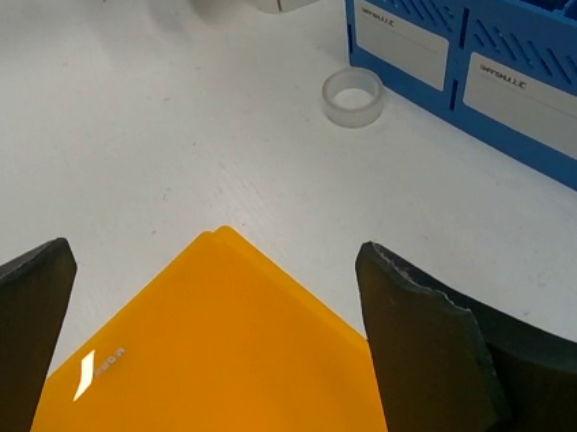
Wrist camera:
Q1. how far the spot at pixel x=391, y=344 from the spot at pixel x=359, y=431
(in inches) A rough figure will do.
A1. 9

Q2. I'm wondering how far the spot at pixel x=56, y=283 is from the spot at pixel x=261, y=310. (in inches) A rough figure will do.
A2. 10

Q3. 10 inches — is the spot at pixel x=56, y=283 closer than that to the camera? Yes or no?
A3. Yes

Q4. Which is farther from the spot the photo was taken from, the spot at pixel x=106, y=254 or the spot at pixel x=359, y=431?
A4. spot at pixel x=106, y=254

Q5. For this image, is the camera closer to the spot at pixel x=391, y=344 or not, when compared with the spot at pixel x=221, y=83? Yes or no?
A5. Yes

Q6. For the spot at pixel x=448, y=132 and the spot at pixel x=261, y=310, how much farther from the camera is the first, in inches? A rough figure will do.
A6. 2

